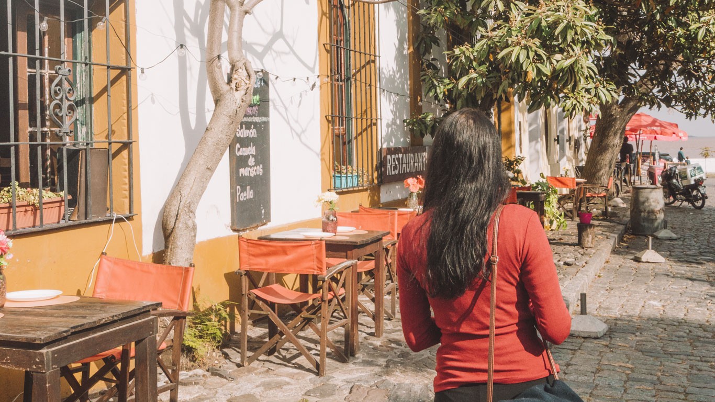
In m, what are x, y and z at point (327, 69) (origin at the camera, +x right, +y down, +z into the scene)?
(-0.35, -1.56, 8.35)

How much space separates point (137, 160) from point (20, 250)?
4.13 ft

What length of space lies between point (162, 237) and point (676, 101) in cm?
1371

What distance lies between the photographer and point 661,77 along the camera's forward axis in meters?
13.3

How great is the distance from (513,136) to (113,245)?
11615 mm

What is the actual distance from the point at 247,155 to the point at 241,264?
1.46m

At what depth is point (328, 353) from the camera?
5910 mm

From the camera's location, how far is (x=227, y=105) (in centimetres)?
534

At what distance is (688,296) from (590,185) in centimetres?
786

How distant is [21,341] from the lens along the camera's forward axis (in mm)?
2896

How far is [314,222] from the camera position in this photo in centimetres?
801

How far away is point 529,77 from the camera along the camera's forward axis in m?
9.11

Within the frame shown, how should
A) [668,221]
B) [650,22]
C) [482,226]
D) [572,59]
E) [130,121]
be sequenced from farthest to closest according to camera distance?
[668,221] → [650,22] → [572,59] → [130,121] → [482,226]

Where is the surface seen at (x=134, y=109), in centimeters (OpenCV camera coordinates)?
(-168, -69, 526)

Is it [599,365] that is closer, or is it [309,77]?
[599,365]

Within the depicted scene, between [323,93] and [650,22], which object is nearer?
[323,93]

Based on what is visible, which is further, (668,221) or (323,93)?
(668,221)

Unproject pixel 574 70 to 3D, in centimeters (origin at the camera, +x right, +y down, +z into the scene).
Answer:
(263, -158, 848)

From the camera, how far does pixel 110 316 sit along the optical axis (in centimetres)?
329

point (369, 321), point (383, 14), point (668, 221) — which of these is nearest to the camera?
point (369, 321)

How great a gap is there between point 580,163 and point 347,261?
26.1m

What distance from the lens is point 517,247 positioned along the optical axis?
2121 mm

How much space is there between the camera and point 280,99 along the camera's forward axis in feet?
24.0
